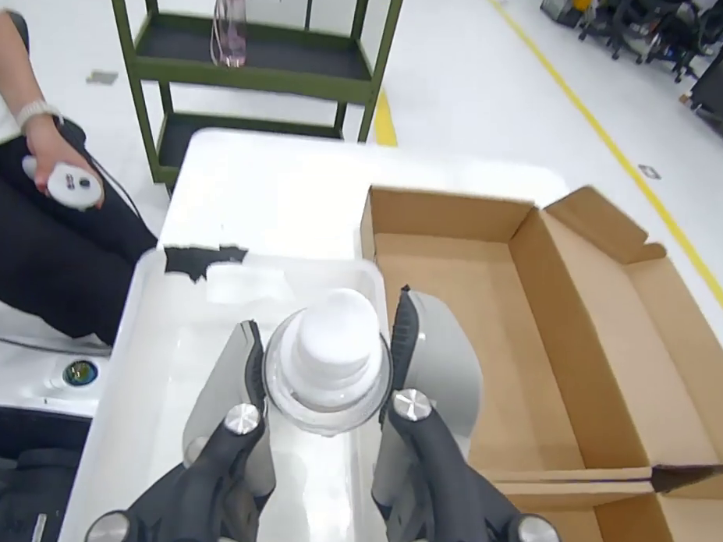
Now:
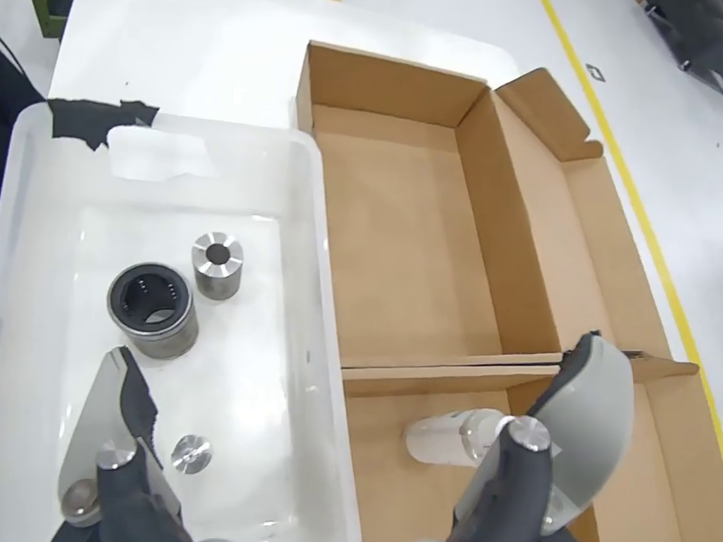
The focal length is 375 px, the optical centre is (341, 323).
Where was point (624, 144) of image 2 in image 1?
[693, 235]
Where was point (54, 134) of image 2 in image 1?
[166, 271]
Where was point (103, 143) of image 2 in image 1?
[202, 276]
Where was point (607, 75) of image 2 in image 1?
[662, 172]
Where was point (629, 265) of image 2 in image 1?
[716, 364]
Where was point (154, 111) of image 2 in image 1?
[245, 252]
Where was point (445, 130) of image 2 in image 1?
[499, 245]
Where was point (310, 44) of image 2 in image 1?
[371, 187]
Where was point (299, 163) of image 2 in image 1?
[364, 286]
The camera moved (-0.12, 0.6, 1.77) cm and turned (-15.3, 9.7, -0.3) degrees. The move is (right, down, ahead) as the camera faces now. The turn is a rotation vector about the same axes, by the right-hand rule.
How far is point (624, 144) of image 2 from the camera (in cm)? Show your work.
Match in image 1: (693, 235)
Lens distortion: too large to triangulate
Depth by eye ~ 169.1 cm
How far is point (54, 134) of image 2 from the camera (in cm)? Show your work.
Match in image 1: (166, 271)
Lens distortion: too large to triangulate
Depth by eye ~ 24.2 cm
